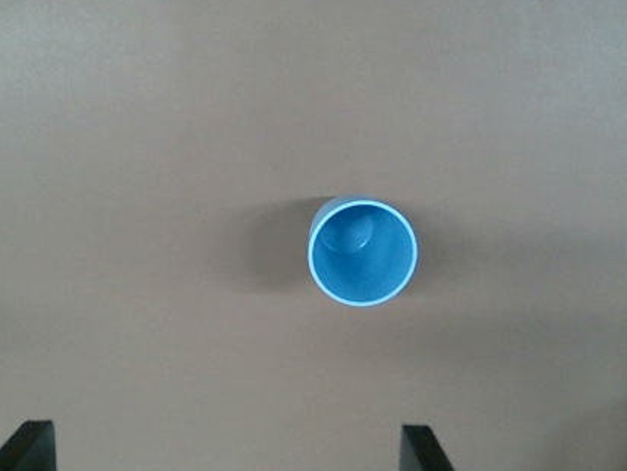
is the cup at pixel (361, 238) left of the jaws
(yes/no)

No

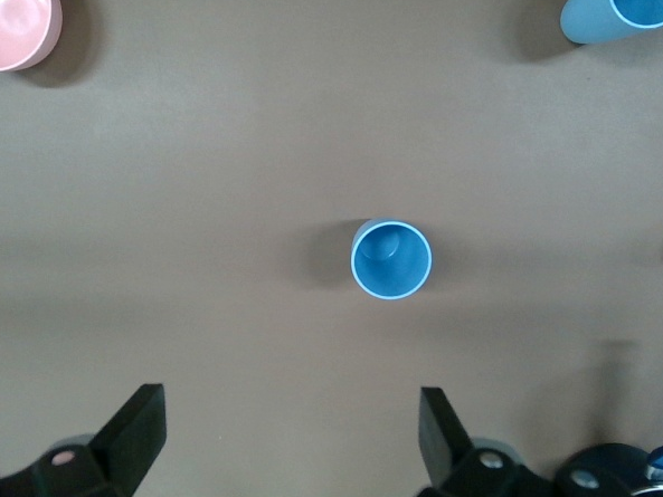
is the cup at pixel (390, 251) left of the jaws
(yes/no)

No

